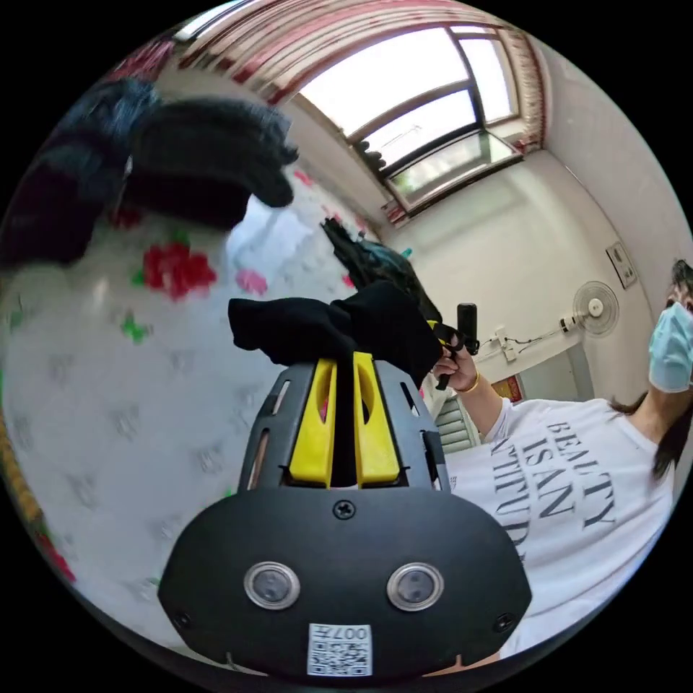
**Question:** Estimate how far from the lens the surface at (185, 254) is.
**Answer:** Roughly 21.5 centimeters.

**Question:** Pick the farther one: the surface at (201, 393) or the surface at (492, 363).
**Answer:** The surface at (492, 363).

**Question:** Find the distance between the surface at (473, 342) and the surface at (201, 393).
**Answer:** Roughly 48.8 centimeters.

